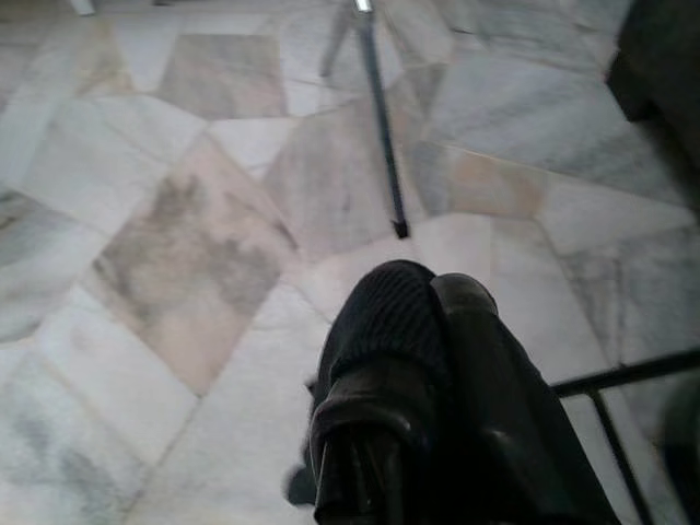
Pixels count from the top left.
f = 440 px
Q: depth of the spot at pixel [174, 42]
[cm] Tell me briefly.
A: 101.5 centimetres.
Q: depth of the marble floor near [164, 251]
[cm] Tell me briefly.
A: 79.7 centimetres.
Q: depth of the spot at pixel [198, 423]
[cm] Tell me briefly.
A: 66.9 centimetres.
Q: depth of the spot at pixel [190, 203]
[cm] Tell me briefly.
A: 83.5 centimetres.
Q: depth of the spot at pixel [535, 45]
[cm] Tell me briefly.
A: 99.1 centimetres.
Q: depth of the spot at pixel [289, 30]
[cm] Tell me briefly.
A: 102.5 centimetres.
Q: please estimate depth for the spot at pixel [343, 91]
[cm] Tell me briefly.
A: Looks like 94.2 centimetres.
